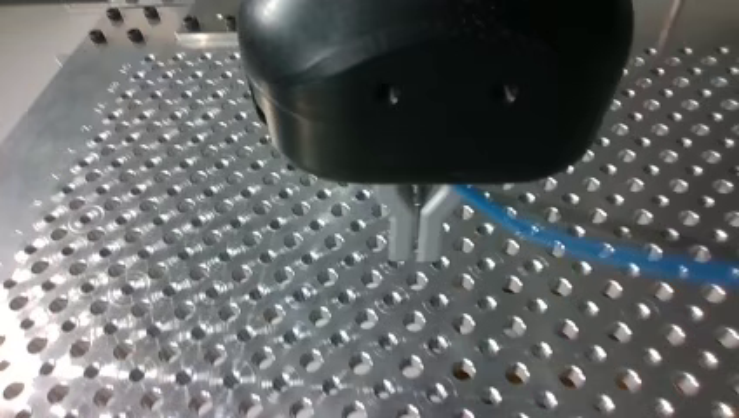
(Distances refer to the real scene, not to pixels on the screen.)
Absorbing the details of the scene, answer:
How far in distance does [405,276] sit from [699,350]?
118 millimetres

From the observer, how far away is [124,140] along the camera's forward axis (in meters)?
0.309

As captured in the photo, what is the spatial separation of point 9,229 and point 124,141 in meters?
0.075

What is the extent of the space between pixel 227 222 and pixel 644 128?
22.0 cm

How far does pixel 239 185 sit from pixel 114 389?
4.46 inches

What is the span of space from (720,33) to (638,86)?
0.255 feet

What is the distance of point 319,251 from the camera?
24.7cm

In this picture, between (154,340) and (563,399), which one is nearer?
(563,399)

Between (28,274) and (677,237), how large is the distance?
300mm

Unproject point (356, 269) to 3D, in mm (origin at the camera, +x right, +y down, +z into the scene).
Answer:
(-9, 20, 240)

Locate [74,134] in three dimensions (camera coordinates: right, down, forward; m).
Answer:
(-0.179, -0.054, 0.315)

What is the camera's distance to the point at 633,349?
0.675 ft

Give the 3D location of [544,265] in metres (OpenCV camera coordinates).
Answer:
(0.074, 0.018, 0.232)

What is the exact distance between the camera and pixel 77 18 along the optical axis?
2.002 ft

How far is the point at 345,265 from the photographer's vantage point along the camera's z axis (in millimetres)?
242

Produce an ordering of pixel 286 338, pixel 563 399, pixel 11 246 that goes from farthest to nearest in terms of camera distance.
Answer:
1. pixel 11 246
2. pixel 286 338
3. pixel 563 399

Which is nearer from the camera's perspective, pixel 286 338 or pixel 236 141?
pixel 286 338

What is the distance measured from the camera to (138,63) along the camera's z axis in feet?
1.169

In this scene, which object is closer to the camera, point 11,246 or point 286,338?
point 286,338

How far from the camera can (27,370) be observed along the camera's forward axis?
0.220 meters

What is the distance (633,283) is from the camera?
22.4cm

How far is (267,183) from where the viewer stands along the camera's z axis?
0.918ft

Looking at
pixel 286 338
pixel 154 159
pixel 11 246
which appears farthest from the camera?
pixel 154 159
